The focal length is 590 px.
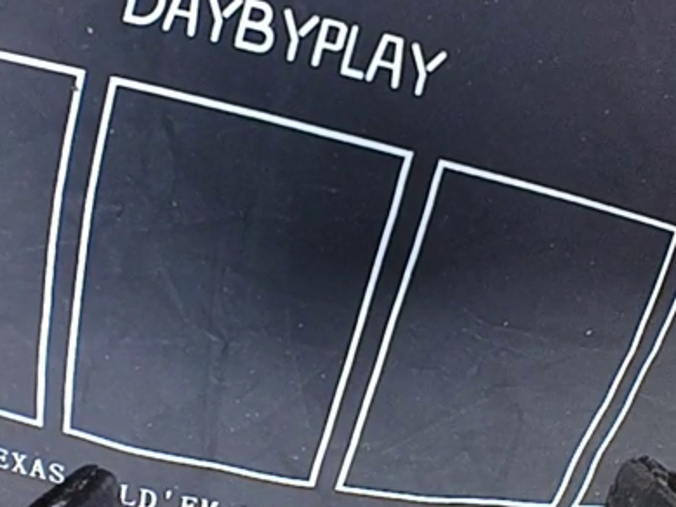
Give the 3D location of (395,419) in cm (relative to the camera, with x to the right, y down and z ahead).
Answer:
(1.5, 4.4, 15.2)

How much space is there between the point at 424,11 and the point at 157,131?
2.57 inches

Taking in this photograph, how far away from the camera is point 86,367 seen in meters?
0.141

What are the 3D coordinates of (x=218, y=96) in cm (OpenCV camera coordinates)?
(-2.6, -3.4, 12.4)

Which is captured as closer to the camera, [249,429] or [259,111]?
[259,111]

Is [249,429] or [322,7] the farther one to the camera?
[249,429]

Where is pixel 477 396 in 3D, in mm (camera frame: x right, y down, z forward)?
(37, 39, 152)

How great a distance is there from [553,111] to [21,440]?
0.166 m

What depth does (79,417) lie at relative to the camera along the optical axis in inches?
5.71

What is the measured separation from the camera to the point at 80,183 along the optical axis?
127mm

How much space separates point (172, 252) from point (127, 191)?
0.058ft

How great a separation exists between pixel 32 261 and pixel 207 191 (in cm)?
4.8

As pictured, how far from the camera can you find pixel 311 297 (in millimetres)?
140

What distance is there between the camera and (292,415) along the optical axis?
0.150 metres

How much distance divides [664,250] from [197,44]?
13.0 cm

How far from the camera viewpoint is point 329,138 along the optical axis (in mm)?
129

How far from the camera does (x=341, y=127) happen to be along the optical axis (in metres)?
0.128

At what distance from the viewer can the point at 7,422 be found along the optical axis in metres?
0.144

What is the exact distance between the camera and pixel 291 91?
0.410 feet

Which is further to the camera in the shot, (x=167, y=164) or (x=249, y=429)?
(x=249, y=429)

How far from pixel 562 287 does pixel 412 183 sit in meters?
0.049
